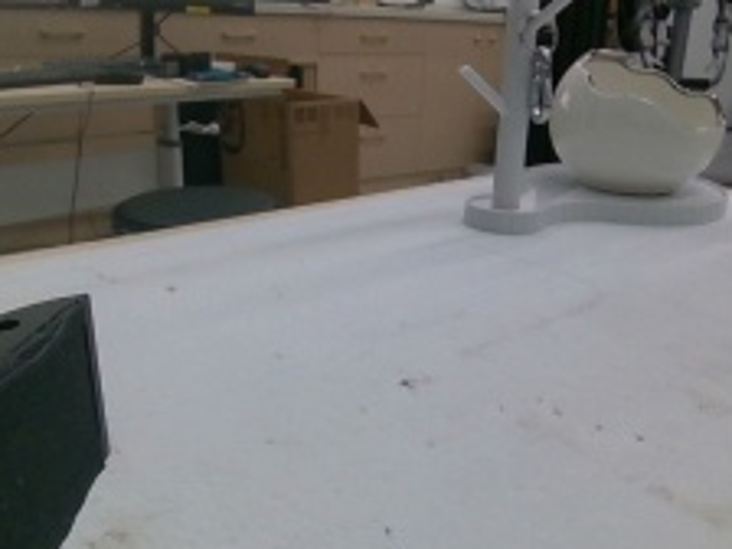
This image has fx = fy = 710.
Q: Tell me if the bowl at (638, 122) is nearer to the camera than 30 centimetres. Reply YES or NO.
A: NO
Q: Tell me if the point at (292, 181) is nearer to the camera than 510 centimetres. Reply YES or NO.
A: YES
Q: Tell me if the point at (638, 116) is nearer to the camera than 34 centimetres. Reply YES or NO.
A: NO
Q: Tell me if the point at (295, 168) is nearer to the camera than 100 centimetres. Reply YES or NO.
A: NO
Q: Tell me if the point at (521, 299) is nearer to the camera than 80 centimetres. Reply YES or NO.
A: YES
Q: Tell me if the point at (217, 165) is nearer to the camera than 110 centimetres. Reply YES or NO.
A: NO
